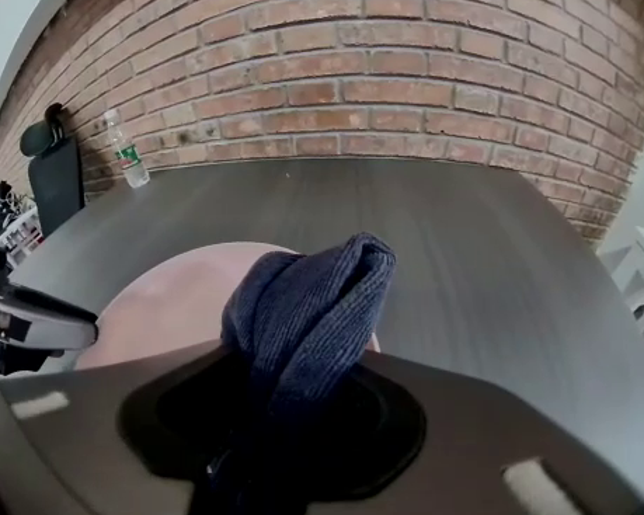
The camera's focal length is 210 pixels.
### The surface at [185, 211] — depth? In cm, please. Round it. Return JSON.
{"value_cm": 33}

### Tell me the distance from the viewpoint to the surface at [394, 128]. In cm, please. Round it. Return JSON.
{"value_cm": 42}

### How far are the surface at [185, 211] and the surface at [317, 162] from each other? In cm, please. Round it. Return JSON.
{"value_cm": 31}

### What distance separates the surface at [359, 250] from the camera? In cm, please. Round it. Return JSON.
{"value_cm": 8}

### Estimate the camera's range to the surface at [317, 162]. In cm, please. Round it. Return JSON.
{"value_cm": 46}

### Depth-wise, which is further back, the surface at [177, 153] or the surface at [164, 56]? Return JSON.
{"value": "surface at [177, 153]"}

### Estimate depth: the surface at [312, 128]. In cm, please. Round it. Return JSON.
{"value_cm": 43}

